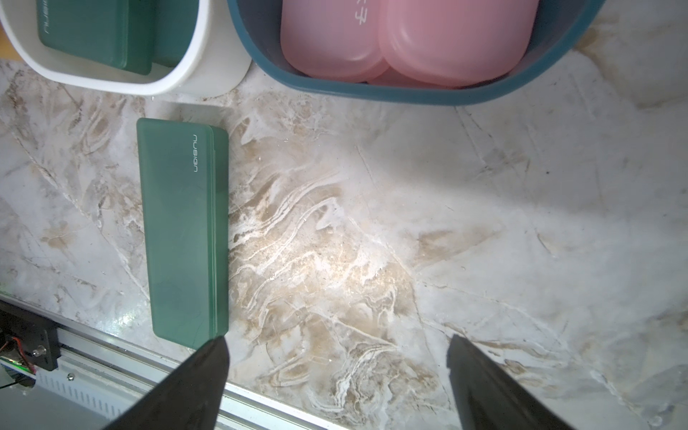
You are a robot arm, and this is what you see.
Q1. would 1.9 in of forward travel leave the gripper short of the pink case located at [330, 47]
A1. Yes.

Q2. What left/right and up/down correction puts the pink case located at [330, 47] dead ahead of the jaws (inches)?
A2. 0.2 left, 4.2 up

